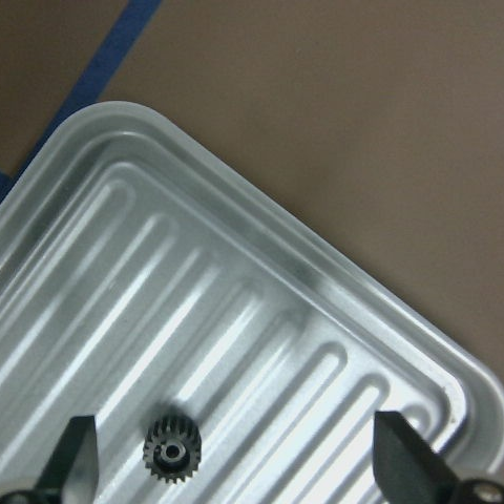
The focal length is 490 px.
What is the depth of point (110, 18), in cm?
17.7
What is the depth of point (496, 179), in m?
0.179
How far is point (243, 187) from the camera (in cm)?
17.4
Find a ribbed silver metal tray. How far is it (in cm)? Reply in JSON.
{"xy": [134, 286], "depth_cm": 18.2}
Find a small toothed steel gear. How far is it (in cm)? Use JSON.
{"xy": [171, 450], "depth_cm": 17.8}
